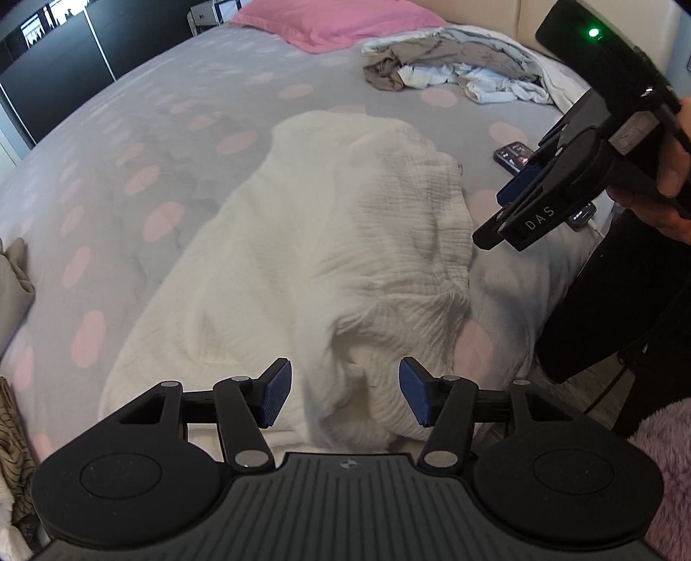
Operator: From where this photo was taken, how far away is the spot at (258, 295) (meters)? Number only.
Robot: 0.296
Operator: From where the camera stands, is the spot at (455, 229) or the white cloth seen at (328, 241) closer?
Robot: white cloth seen at (328, 241)
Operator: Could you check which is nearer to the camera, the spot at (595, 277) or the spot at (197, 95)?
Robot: spot at (595, 277)
